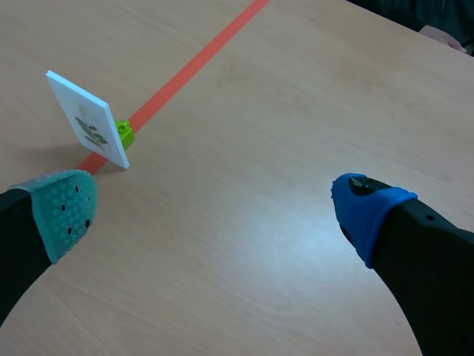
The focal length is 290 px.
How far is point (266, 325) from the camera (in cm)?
27.0
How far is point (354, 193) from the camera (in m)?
0.10
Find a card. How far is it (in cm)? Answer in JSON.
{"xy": [89, 116], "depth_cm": 26.3}
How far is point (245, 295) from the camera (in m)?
0.28
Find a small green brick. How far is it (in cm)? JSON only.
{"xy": [126, 133], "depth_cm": 31.8}
